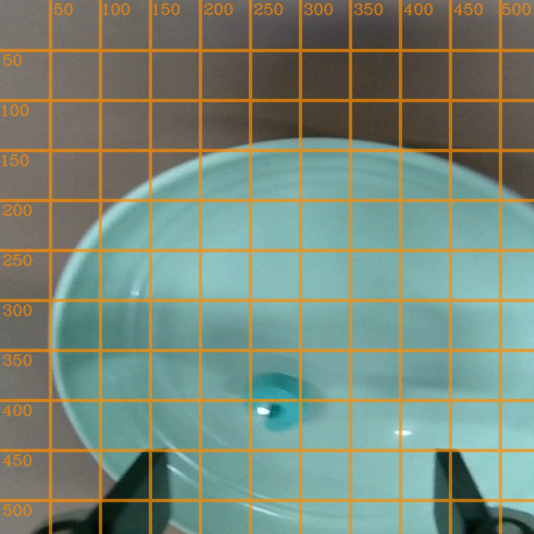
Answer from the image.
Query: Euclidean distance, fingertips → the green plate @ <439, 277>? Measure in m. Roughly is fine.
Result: 0.08 m.
